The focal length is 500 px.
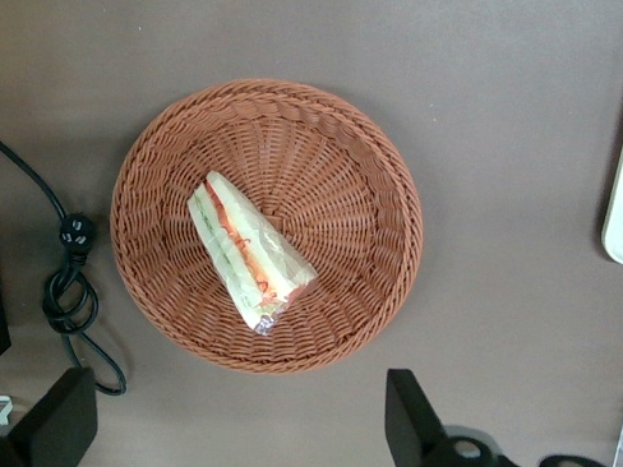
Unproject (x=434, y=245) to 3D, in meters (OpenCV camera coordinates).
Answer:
(0.127, 0.012, 0.521)

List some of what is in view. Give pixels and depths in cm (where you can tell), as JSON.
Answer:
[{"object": "basket", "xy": [355, 198], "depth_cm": 49.2}, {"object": "coiled black cable", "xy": [69, 289]}, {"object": "sandwich", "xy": [249, 252], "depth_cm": 42.5}]

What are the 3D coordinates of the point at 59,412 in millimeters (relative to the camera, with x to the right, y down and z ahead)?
(-63, 45, 121)

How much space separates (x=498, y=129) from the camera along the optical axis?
0.479 m

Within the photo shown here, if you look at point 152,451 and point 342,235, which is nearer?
point 342,235

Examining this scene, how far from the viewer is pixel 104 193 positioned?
502 mm

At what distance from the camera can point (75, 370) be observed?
0.455 ft

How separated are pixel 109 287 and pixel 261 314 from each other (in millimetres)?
228

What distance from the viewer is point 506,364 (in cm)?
57.1

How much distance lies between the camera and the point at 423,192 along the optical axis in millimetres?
500

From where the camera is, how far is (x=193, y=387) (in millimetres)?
586

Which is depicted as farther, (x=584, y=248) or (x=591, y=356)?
(x=591, y=356)

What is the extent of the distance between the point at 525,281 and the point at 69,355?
0.514m

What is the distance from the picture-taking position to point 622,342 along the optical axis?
1.837 ft

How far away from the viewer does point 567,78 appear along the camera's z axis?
1.518ft

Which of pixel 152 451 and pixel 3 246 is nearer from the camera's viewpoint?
pixel 3 246

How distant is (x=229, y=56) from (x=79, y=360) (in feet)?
1.284

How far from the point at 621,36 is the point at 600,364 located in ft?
1.131
